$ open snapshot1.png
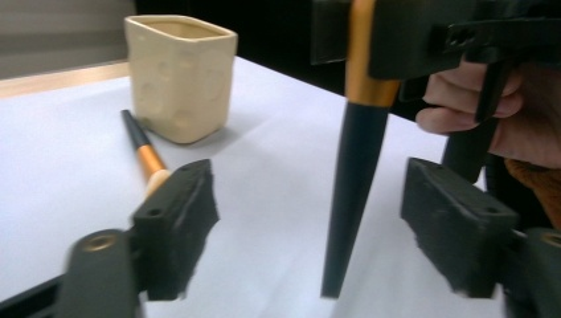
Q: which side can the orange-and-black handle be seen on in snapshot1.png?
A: right
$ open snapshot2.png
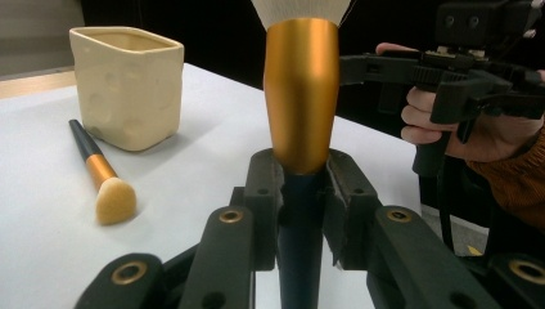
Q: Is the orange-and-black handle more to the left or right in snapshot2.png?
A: left
